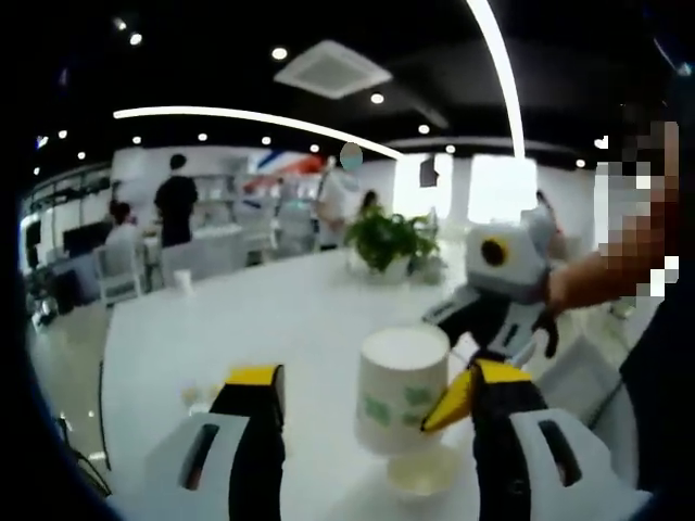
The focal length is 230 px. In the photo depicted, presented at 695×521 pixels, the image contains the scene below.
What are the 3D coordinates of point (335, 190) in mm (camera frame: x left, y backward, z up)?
(260, -1627, 565)

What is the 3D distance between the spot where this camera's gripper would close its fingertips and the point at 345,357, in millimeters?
378

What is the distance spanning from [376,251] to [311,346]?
481 mm

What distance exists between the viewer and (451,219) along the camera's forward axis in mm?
5344

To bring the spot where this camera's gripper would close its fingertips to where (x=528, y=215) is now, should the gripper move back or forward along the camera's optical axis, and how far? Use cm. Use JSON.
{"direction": "forward", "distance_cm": 4.2}

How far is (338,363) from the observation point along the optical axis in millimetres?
453

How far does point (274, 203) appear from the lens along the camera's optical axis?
505.6 centimetres

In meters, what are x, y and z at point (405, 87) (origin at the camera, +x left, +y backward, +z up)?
(-0.502, -2.542, 2.566)

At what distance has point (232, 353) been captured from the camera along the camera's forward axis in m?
0.43

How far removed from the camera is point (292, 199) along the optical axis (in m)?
3.86

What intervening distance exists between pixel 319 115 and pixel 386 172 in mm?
2765

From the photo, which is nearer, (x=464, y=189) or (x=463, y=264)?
(x=463, y=264)

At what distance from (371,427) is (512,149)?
582.5cm

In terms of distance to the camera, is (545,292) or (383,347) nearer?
(383,347)

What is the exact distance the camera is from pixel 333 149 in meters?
5.84

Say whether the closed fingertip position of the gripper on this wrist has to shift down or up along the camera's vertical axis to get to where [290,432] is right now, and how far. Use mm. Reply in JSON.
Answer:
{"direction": "down", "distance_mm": 200}

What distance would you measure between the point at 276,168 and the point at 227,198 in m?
1.45

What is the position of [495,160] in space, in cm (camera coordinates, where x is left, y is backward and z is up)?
(-289.9, -437.6, 247.9)

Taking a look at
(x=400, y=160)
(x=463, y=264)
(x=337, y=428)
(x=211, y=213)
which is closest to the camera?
(x=337, y=428)

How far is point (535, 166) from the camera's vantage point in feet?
12.54

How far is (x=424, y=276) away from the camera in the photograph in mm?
943

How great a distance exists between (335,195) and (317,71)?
142.4cm

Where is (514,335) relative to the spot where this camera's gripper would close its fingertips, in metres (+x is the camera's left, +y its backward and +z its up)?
(-0.109, -0.018, 0.000)

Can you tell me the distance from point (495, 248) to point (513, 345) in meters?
0.08

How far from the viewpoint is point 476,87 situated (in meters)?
2.20

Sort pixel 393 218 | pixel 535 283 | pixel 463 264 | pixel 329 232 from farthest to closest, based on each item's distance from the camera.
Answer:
pixel 329 232 > pixel 463 264 > pixel 393 218 > pixel 535 283

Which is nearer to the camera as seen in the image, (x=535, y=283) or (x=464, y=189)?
(x=535, y=283)
